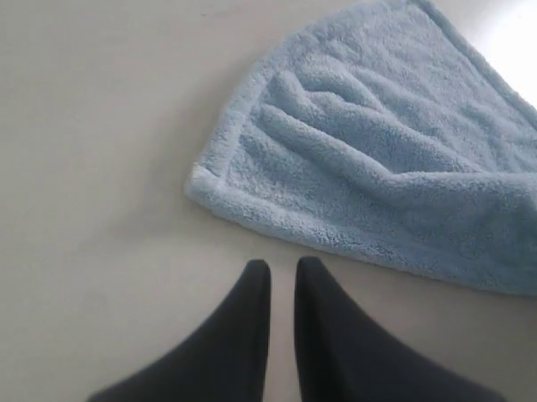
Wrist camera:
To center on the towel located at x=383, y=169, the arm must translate right.
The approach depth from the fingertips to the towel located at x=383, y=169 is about 7.0 inches.
